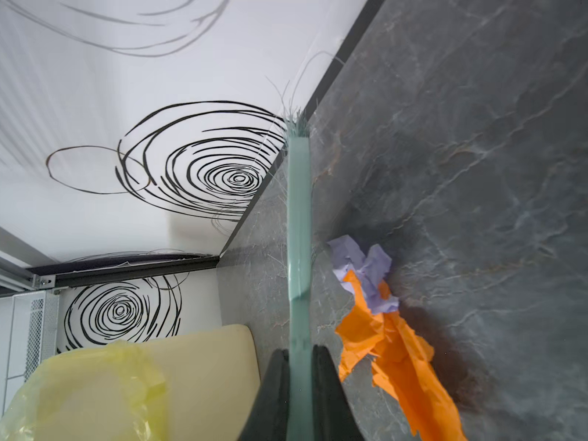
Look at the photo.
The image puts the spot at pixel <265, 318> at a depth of 376 millimeters.
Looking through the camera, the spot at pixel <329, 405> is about 65 millimeters away.
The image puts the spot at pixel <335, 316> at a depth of 220 millimeters.
